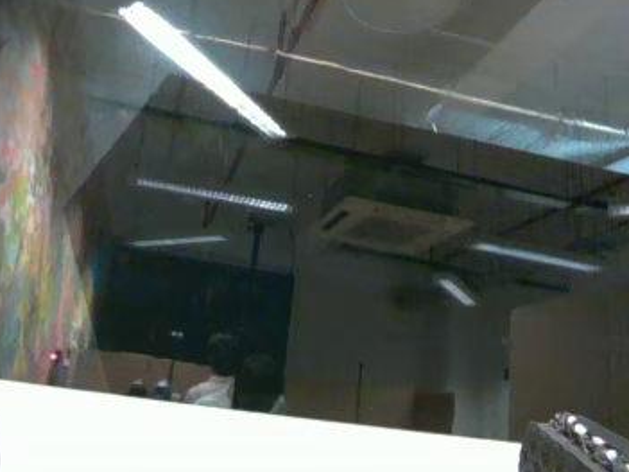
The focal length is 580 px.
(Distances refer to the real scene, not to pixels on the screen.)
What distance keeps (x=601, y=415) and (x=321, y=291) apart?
1.493 feet

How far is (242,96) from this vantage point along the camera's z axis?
85.8 centimetres

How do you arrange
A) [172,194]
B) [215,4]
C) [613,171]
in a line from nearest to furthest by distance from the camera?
[172,194] → [215,4] → [613,171]

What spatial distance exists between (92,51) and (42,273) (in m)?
0.320

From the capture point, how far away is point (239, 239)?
0.800 meters

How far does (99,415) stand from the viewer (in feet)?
2.027

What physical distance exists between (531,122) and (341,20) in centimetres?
36.1

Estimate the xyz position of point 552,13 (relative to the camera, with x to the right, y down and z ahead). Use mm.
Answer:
(402, -378, 1029)

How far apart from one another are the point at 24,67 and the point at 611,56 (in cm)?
96.8

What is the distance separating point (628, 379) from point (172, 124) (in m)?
0.772

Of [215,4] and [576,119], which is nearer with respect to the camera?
[215,4]

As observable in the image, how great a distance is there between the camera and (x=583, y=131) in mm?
1038

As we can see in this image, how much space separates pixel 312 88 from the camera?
89.9 cm

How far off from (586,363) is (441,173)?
0.358 m

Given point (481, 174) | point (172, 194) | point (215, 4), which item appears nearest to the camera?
point (172, 194)

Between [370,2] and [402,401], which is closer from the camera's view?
[402,401]

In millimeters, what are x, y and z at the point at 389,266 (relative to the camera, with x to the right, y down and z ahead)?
(106, 44, 854)

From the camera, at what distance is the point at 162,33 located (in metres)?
0.840

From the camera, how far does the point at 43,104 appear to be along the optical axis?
0.756 metres

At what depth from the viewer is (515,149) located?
97.3cm

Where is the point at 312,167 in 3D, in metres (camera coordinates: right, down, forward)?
(-0.005, -0.100, 0.863)

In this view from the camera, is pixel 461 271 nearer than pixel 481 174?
Yes

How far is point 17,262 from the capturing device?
27.70 inches
